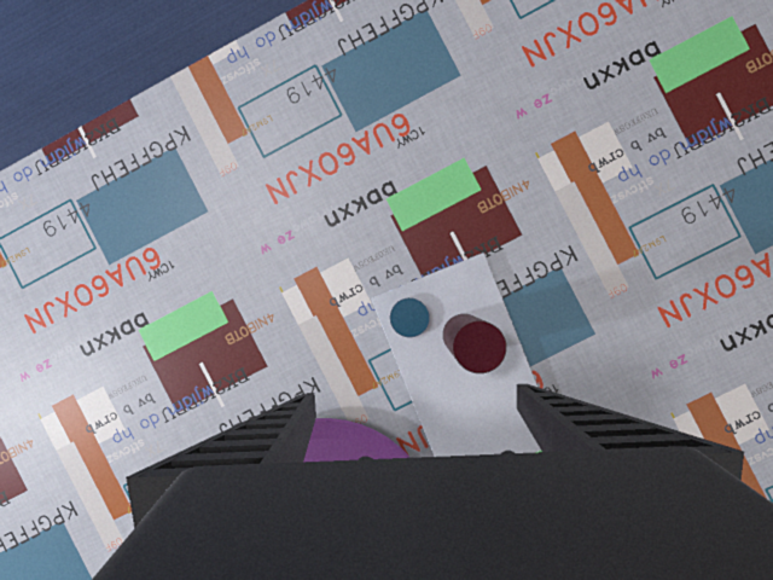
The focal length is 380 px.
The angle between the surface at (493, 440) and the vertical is 90 degrees.
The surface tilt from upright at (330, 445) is 89 degrees.
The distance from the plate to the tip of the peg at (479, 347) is 2.1 in.
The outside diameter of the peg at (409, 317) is 1.1 in.
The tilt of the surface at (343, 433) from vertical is 62 degrees.
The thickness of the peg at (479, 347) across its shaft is 1.2 in.
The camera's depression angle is 88 degrees.
